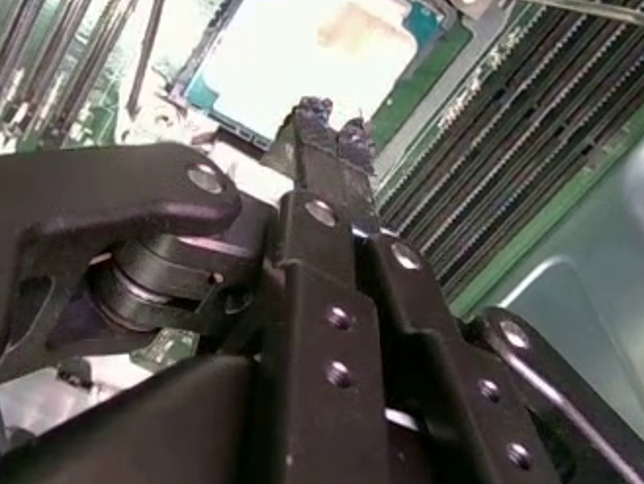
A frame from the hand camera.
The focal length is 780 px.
* **camera depth of the spot at (382, 126):** 8.4 inches
* **the spot at (564, 49) distance from lens:** 7.9 inches
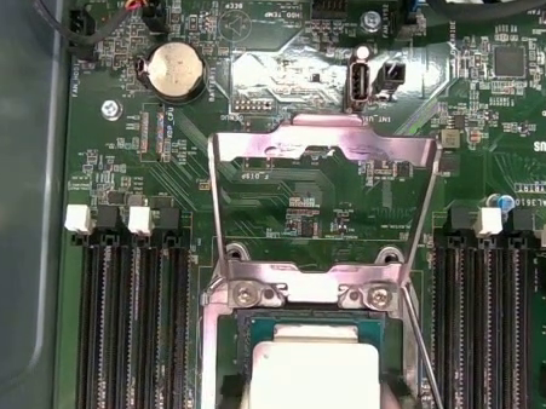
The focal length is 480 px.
* **camera depth of the spot at (390, 75):** 6.7 inches
* **the spot at (120, 136) distance from lens:** 7.0 inches
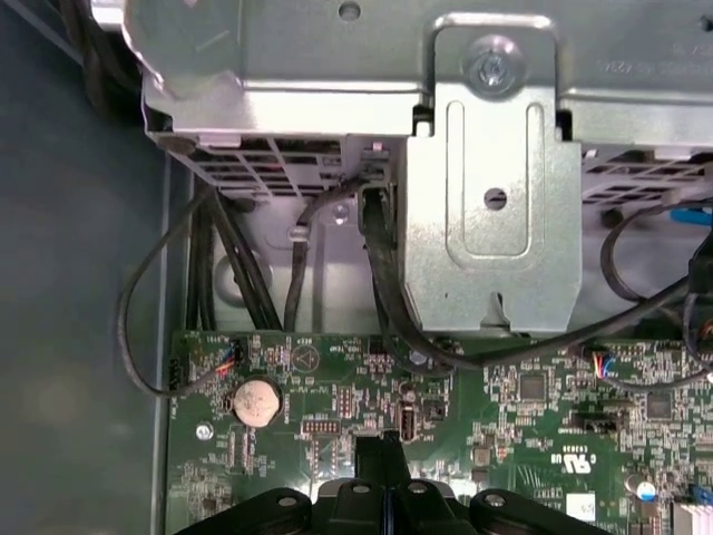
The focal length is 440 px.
* **camera depth of the spot at (389, 444):** 5.6 inches
* **the metal drive cage @ (491, 190) distance from lens:** 4.7 inches
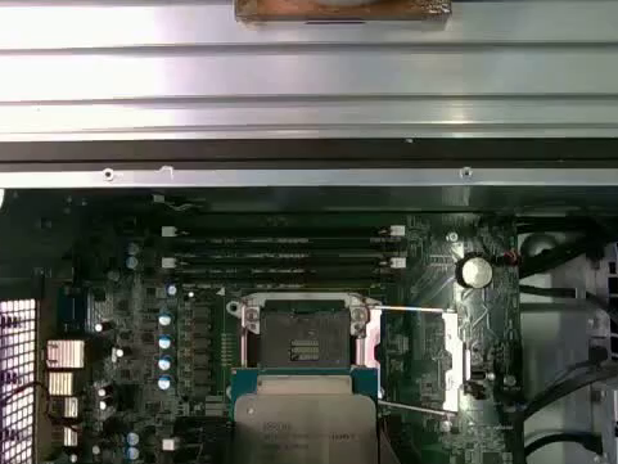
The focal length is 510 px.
* **camera depth of the spot at (427, 232):** 13.7 inches
* **the cpu cover @ (422, 363) distance from lens:** 13.4 inches
